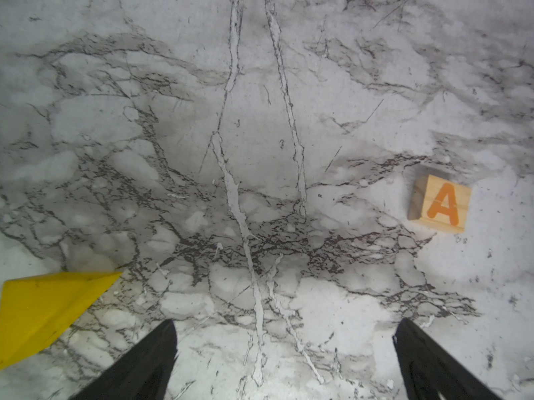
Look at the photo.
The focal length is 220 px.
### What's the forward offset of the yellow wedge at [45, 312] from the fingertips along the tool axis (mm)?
about 18 mm

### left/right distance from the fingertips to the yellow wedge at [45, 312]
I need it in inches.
left 4.7 in

